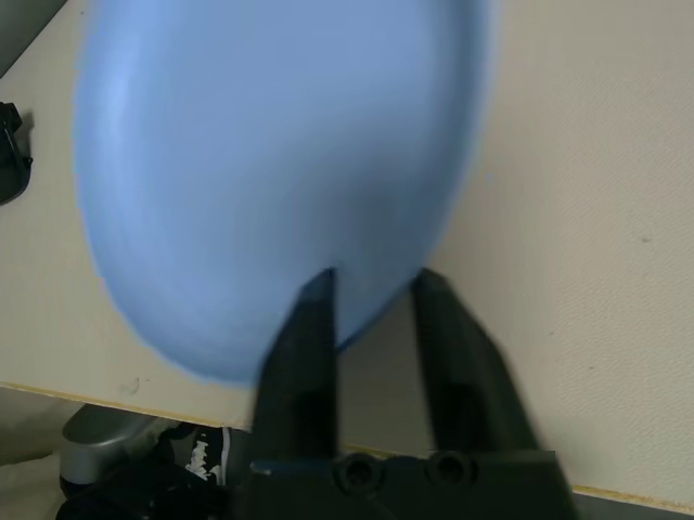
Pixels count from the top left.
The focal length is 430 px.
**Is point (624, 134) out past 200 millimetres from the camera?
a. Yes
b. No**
b.

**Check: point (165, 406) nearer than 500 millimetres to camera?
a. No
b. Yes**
b.

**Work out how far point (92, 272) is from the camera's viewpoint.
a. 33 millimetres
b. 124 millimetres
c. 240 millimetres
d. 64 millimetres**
c.

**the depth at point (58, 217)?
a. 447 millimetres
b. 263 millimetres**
b.

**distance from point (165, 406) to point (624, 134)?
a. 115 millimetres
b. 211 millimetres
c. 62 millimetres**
b.

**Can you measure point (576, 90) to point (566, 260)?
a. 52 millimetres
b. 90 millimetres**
a.

